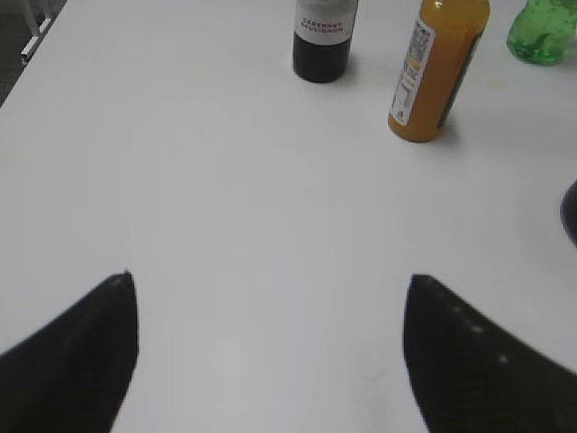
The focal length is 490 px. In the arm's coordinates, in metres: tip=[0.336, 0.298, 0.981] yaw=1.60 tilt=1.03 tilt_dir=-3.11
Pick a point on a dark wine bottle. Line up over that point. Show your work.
Dark wine bottle: at (331, 15)
Spot straight below the gripper: below the picture
Error right in the picture: about 0.064 m
Error up in the picture: about 0.374 m
Picture right, in the arm's axes = (cos(yaw), sin(yaw)) = (cos(1.60), sin(1.60)) = (-0.029, 1.000)
Picture up, in the arm's axes = (-sin(yaw), cos(yaw)) = (-1.000, -0.029)
Move = error right * picture right + error up * picture up = 0.064 * (-0.029, 1.000) + 0.374 * (-1.000, -0.029) = (-0.376, 0.053) m
New position = tip + move = (0.336, 0.298) + (-0.376, 0.053) = (-0.040, 0.351) m
Distance to move = sqrt((-0.376)^2 + 0.053^2) = 0.380 m
Lined up before moving (within 0.02 m)? 0.380 >= 0.02, so no
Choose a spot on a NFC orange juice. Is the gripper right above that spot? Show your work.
NFC orange juice: at (438, 55)
Spot straight below the gripper: below the picture
Error right in the picture: about 0.141 m
Error up in the picture: about 0.285 m
Picture right, in the arm's axes = (cos(yaw), sin(yaw)) = (cos(1.60), sin(1.60)) = (-0.029, 1.000)
Picture up, in the arm's axes = (-sin(yaw), cos(yaw)) = (-1.000, -0.029)
Move = error right * picture right + error up * picture up = 0.141 * (-0.029, 1.000) + 0.285 * (-1.000, -0.029) = (-0.289, 0.133) m
New position = tip + move = (0.336, 0.298) + (-0.289, 0.133) = (0.047, 0.431) m
Distance to move = sqrt((-0.289)^2 + 0.133^2) = 0.318 m
Lined up (within 0.02 m)? 0.318 >= 0.02, so no
